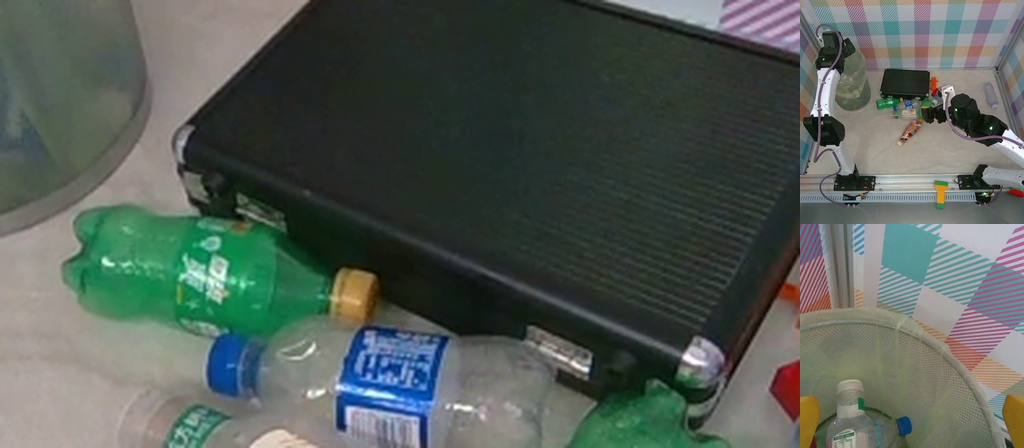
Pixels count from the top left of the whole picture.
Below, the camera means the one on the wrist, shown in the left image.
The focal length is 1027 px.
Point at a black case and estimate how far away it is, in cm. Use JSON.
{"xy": [548, 155], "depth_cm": 49.7}
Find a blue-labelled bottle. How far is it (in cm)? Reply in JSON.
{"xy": [404, 389], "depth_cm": 44.1}
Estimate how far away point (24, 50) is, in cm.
53.3
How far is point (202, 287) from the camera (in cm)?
49.9
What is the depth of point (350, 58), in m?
0.567
